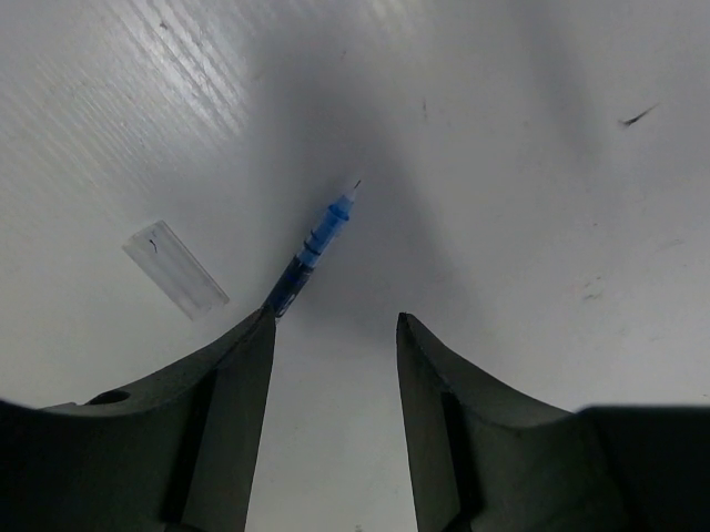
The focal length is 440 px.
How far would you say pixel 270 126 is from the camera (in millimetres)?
147

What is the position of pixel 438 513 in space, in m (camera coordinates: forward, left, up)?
(0.081, -0.016, -0.046)

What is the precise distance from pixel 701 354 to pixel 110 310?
0.287 meters

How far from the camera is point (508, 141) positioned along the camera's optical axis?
15.6cm

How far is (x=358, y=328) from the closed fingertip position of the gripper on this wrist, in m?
0.049

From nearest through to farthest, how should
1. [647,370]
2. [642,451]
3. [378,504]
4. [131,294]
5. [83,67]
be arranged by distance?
[642,451] < [83,67] < [131,294] < [647,370] < [378,504]

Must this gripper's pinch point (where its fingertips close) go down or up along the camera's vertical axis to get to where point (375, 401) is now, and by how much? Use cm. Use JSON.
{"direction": "down", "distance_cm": 5.1}

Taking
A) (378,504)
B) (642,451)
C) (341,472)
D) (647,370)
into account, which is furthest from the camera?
(378,504)

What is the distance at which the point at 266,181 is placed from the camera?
15.7 cm

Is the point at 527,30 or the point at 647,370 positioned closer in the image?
the point at 527,30

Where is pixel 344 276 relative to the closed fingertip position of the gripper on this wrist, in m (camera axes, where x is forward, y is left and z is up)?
(0.032, -0.002, 0.015)

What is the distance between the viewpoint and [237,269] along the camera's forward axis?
6.91 inches

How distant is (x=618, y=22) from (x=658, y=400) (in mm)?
203

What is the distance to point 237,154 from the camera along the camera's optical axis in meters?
0.151

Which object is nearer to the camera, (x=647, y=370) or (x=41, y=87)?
(x=41, y=87)

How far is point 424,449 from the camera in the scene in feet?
0.306

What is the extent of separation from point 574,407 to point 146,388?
23.1cm

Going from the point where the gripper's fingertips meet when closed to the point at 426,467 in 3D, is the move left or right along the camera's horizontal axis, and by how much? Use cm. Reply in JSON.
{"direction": "right", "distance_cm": 2.1}

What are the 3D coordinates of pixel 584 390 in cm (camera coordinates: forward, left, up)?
(23.1, -12.4, -6.5)

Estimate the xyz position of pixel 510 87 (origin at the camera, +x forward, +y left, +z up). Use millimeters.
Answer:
(146, -53, 61)

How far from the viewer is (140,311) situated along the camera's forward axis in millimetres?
183

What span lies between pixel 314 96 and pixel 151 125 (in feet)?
0.181

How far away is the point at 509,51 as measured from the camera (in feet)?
0.458

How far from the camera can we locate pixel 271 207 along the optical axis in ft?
0.533

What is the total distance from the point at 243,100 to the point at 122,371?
138mm

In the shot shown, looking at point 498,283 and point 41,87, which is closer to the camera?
point 41,87

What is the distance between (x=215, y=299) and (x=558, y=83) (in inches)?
6.02
